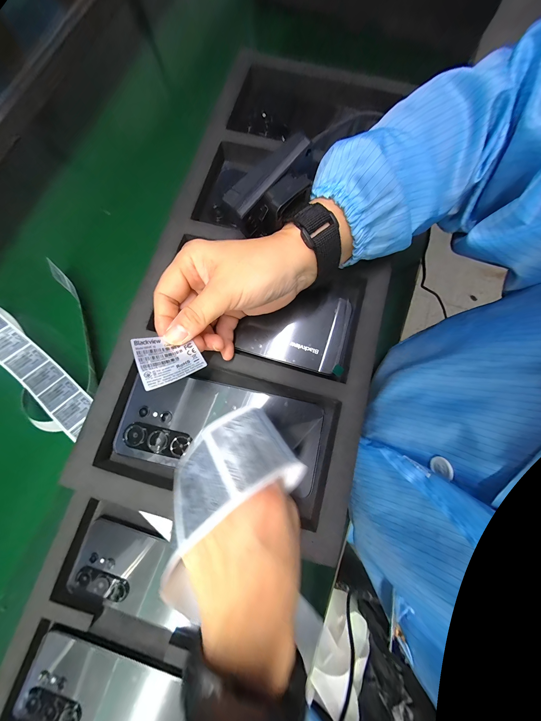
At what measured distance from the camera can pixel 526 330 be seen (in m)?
0.162

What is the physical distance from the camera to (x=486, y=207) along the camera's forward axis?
0.190 m

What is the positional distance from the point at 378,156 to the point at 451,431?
0.207 m

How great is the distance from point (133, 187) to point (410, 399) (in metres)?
2.205

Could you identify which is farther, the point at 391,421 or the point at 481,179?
the point at 391,421

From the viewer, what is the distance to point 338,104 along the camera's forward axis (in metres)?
0.278

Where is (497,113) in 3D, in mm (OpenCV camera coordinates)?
(146, -159, 151)

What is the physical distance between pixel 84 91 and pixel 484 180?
198.3 cm

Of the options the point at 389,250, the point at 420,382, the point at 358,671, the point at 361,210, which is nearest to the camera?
the point at 361,210

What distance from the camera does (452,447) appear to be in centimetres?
19.0

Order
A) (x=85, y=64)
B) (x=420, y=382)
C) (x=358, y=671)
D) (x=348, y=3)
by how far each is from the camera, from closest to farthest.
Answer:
1. (x=420, y=382)
2. (x=358, y=671)
3. (x=348, y=3)
4. (x=85, y=64)

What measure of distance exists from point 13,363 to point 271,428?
395 mm

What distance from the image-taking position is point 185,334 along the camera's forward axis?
16.2 cm

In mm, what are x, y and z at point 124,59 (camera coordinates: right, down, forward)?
(-709, -1462, 1141)

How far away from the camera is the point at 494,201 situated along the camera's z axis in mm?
183

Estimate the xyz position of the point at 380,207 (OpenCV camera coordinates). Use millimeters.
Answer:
(76, -106, 162)

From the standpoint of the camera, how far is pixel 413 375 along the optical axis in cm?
23.0

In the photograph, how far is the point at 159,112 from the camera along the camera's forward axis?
1337 millimetres

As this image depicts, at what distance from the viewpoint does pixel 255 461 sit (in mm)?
126

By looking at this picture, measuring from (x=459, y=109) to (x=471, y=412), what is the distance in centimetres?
21.4

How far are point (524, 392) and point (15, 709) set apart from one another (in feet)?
1.782

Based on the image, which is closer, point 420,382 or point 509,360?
point 509,360

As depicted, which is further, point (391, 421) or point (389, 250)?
point (391, 421)
